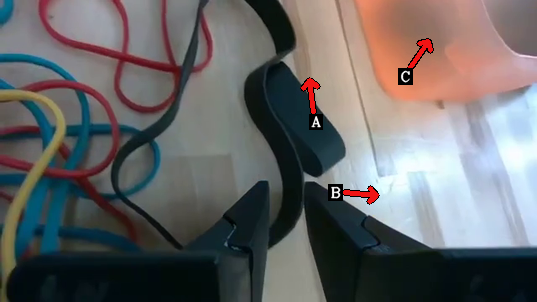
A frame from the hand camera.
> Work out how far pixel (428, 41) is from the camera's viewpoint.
14.4 cm
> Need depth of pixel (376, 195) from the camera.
15.4 cm
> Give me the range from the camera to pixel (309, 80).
15.5 cm
